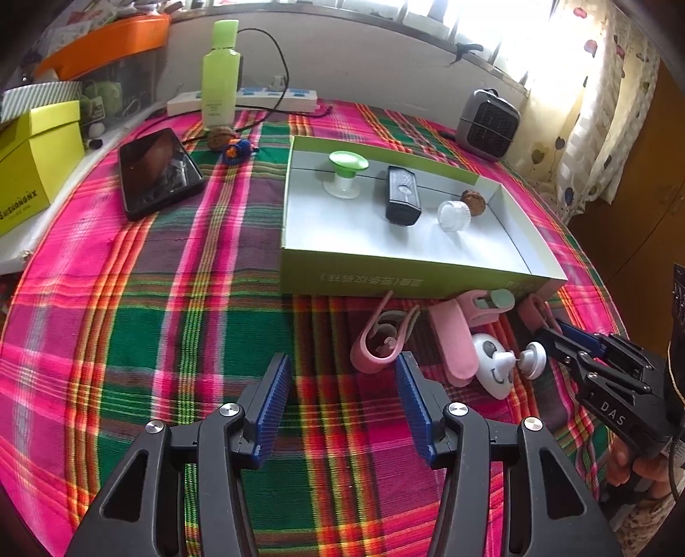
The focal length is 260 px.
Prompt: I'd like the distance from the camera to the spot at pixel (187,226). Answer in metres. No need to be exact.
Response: 0.17

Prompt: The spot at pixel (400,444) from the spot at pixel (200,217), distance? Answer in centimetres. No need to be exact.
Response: 20

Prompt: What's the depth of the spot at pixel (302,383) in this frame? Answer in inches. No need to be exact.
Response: 5

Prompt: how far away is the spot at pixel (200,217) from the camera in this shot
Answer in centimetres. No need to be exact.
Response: 17

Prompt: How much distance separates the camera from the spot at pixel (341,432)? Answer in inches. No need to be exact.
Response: 4

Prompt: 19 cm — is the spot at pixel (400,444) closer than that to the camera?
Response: Yes.

